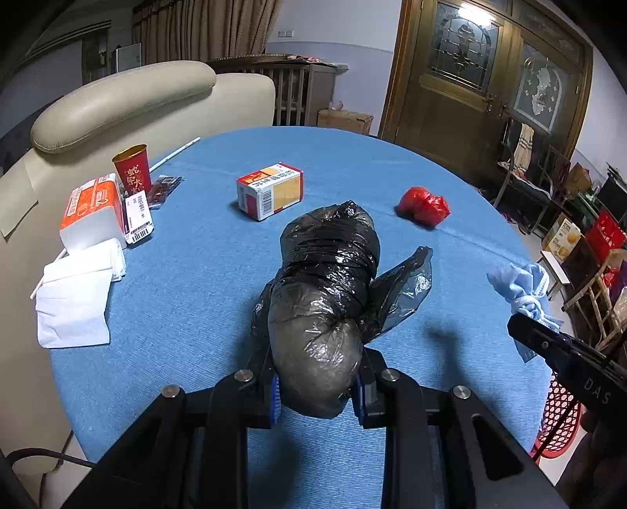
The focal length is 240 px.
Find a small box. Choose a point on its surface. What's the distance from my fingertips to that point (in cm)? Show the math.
Where the fingertips would meet: at (312, 331), depth: about 13.1 cm
Small box: at (269, 190), depth: about 28.2 cm
Forward = object depth - fingertip depth = 28.2 - 13.1 = 15.1 cm
Right of the fingertips: about -5.3 cm
Down from the fingertips: about -13.2 cm
Straight-line distance = sqrt(forward^2 + right^2 + down^2) = sqrt(15.1^2 + (-5.3)^2 + (-13.2)^2) = 20.7 cm
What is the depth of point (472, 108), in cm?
160.4
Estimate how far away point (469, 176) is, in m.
2.119
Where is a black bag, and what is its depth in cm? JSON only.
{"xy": [323, 306], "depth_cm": 9.2}
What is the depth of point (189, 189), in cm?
35.3
